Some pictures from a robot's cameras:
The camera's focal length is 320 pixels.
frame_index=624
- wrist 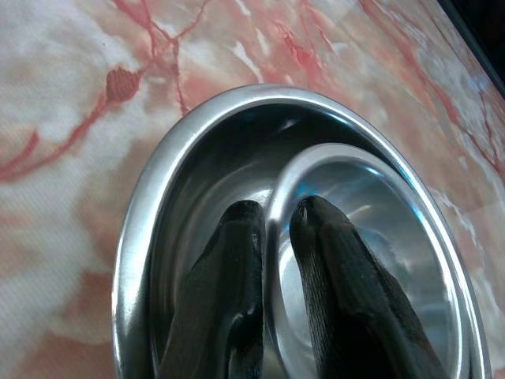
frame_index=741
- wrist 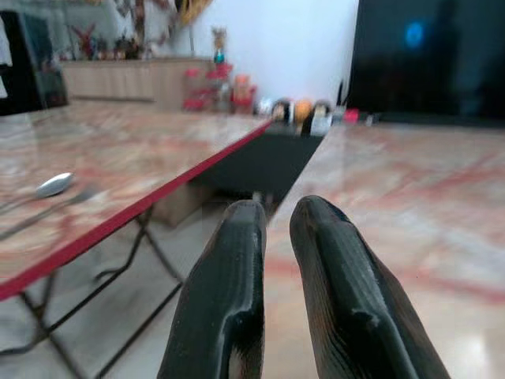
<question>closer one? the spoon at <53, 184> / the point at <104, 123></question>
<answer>the spoon at <53, 184></answer>
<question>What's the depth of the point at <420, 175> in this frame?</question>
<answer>approximately 56.9 cm</answer>
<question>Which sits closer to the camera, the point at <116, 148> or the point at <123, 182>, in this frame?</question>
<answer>the point at <123, 182></answer>
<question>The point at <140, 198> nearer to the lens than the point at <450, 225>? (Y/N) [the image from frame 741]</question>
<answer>N</answer>
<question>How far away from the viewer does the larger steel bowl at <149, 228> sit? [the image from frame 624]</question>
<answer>approximately 9.8 cm</answer>
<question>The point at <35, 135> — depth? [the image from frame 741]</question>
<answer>approximately 101.2 cm</answer>
